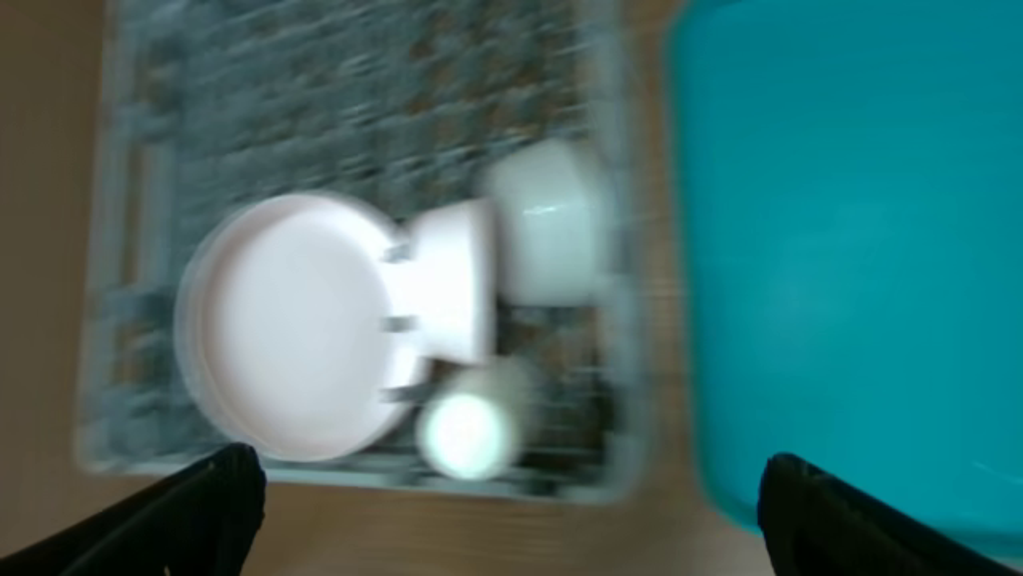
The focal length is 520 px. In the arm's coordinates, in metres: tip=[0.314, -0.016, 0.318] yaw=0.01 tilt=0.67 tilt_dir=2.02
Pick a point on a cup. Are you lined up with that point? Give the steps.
Cup: pixel (545, 184)
Going straight down, the gripper lands at: (635, 397)
Gap right in the image ~ -0.048 m
Gap up in the image ~ 0.128 m
Image right, in the arm's axes = (cos(yaw), sin(yaw)) = (cos(0.01), sin(0.01)) = (1.000, 0.010)
Image up, in the arm's axes = (-sin(yaw), cos(yaw)) = (-0.010, 1.000)
Move = gap right * image right + gap up * image up = -0.048 * (1.000, 0.010) + 0.128 * (-0.010, 1.000) = (-0.049, 0.128) m
Target = tip + move = (0.314, -0.016) + (-0.049, 0.128) = (0.265, 0.112) m
Length of the move = sqrt((-0.049)**2 + 0.128**2) = 0.137 m
Lined up (within 0.02 m)? 0.137 >= 0.02, so no
